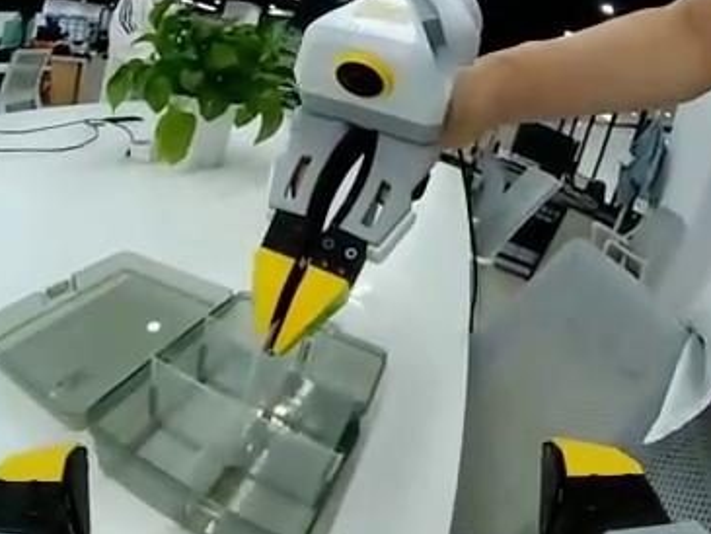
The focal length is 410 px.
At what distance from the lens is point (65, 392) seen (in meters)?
0.17

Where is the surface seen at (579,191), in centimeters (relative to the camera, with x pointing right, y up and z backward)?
(179.6, 58.8, -288.7)

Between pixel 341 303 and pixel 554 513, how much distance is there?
5.36 inches

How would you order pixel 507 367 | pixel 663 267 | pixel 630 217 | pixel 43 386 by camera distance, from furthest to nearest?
pixel 630 217, pixel 663 267, pixel 507 367, pixel 43 386

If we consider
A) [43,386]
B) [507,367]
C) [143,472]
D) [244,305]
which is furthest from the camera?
[507,367]

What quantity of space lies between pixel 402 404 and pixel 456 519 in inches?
3.99

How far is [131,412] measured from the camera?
190 mm

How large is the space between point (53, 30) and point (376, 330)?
17.577ft

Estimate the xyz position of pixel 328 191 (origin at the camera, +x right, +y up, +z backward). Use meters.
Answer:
(-0.014, 0.040, -0.216)

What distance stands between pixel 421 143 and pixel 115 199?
1.452 ft

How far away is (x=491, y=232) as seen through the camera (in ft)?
4.57

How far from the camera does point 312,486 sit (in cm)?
21.3

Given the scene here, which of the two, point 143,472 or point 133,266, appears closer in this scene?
point 143,472

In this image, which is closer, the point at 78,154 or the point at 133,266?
the point at 133,266

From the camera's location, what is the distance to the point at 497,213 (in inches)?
58.85

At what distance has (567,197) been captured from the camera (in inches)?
105.20

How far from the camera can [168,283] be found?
303 millimetres

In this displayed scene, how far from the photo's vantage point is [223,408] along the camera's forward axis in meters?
0.19

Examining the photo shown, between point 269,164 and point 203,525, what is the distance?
766 millimetres

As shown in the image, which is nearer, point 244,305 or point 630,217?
point 244,305

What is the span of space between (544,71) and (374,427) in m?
0.28

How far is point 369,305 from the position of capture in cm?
42.9

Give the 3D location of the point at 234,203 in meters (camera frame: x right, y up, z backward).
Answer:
(-0.175, 0.093, -0.576)
